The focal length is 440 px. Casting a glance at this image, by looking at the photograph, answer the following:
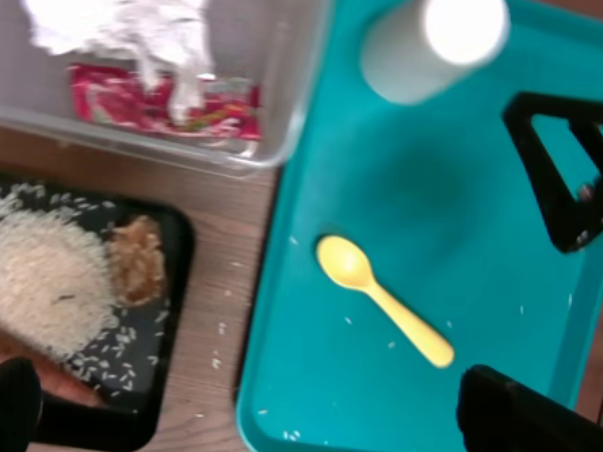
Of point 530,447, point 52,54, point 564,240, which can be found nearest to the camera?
point 530,447

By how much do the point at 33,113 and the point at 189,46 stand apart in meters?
0.12

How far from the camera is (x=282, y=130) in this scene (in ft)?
0.85

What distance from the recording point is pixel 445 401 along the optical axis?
408 mm

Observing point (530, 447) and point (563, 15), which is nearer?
point (530, 447)

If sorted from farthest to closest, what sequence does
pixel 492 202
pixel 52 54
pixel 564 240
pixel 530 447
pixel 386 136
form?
pixel 492 202 > pixel 386 136 > pixel 52 54 > pixel 564 240 > pixel 530 447

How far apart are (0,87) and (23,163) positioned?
56 mm

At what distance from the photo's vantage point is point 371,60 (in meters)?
0.34

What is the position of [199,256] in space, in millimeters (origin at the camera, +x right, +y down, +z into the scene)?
(-82, 24, 346)

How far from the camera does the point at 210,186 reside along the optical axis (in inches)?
13.50

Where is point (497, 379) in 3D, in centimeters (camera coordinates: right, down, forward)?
(3.7, 2.9, 8.8)

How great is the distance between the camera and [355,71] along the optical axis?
1.178 feet

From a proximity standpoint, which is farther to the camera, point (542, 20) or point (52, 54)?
point (542, 20)

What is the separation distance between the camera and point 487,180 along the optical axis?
1.298ft

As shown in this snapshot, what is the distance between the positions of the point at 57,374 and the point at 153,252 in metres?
0.12

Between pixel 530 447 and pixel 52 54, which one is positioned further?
pixel 52 54

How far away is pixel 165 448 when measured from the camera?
355 mm

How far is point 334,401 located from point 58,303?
23.9cm

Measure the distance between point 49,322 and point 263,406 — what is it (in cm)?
18.5

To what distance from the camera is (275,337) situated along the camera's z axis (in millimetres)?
364

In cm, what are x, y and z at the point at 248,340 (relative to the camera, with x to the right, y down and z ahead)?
(-4.3, 9.1, 34.8)

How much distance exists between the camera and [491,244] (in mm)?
403

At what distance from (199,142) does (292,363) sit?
0.20m
